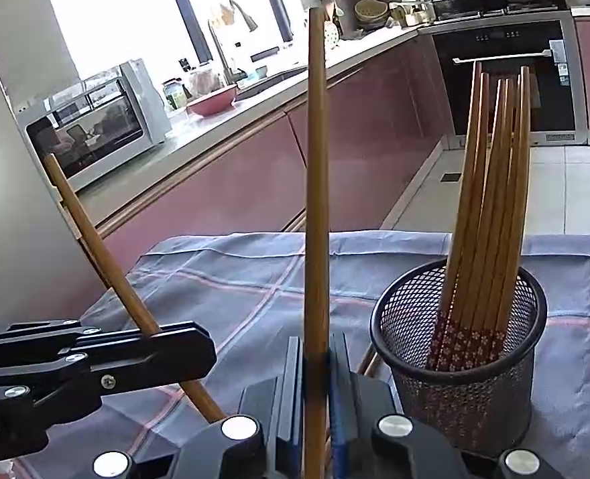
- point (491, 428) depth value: 18.0 cm
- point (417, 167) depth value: 208.7 cm
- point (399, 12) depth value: 234.0 cm
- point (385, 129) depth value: 178.7 cm
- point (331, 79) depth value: 142.3 cm
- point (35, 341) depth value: 14.4 cm
